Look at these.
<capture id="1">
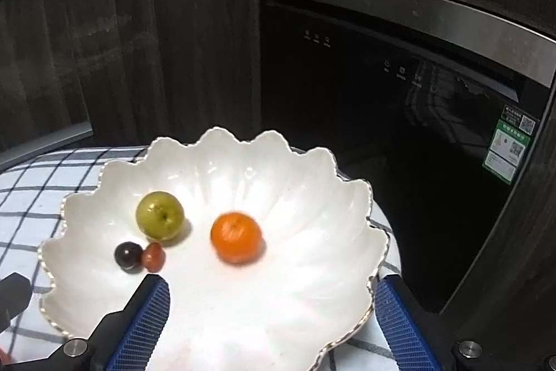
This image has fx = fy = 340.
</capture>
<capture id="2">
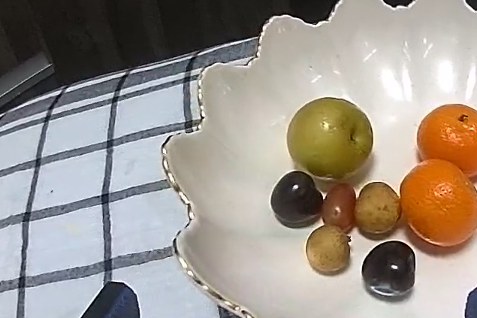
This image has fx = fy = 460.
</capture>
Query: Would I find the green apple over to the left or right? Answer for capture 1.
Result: Left
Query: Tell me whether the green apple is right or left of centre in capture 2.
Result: Right
